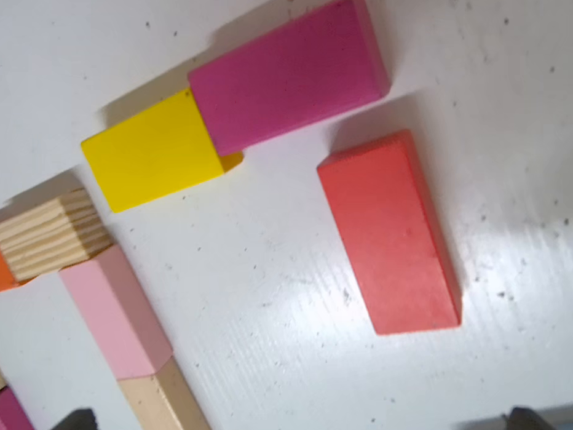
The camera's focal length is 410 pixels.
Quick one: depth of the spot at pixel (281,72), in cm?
12.5
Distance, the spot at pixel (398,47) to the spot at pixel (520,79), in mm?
36
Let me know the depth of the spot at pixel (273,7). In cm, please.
13.3
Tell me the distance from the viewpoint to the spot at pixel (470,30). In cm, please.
11.5
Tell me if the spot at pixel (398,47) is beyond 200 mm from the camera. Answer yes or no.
No
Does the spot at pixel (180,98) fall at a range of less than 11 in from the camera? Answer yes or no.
Yes
